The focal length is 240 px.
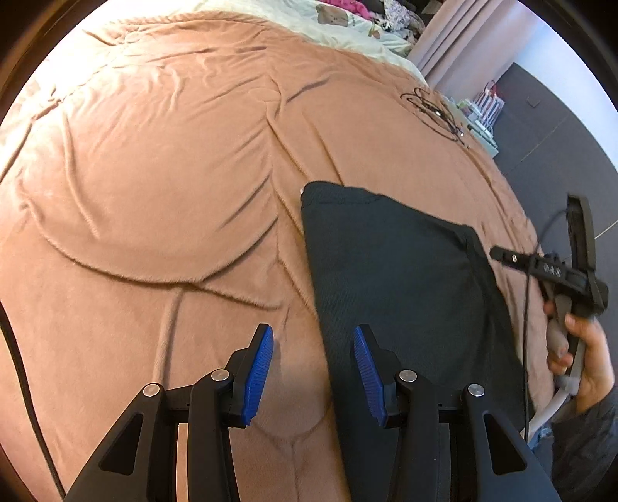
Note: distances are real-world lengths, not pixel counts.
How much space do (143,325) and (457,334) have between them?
239mm

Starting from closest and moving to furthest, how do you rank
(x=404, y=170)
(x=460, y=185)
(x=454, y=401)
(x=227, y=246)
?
1. (x=454, y=401)
2. (x=227, y=246)
3. (x=404, y=170)
4. (x=460, y=185)

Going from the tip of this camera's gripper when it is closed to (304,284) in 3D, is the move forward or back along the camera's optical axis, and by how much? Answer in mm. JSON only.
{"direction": "forward", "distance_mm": 36}

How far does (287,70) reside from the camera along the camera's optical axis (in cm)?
33.3

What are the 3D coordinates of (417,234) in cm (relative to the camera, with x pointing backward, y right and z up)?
(-20.5, 10.1, 3.0)

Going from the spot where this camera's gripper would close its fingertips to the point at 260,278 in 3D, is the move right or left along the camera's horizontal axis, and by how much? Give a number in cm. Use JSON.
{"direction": "left", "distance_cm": 3.3}

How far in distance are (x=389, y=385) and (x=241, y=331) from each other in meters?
0.097

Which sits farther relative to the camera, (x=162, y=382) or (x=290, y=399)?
(x=290, y=399)

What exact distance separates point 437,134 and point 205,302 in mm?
595

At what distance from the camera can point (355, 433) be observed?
116 mm

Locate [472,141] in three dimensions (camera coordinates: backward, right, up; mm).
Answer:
(-590, 565, 431)

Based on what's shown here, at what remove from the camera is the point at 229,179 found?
184 millimetres

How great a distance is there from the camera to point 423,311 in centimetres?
17.3

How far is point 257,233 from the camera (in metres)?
0.171

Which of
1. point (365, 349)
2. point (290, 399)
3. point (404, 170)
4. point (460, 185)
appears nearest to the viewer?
point (365, 349)

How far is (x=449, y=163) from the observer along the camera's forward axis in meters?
0.387

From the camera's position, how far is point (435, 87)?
41.14 inches

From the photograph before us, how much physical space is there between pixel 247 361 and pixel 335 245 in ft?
0.353

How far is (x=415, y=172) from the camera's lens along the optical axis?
0.303m

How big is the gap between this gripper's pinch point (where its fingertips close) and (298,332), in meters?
0.023

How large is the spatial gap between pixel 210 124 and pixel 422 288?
0.266 metres

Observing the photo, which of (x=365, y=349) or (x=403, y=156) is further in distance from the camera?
(x=403, y=156)

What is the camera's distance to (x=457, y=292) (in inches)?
7.60

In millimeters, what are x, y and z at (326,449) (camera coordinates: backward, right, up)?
(-120, 11, -120)

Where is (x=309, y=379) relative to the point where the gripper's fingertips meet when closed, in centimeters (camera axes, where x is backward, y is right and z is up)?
(-0.8, 0.0, -3.8)

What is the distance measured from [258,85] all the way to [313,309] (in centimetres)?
33.9

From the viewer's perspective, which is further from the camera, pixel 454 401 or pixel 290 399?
pixel 290 399
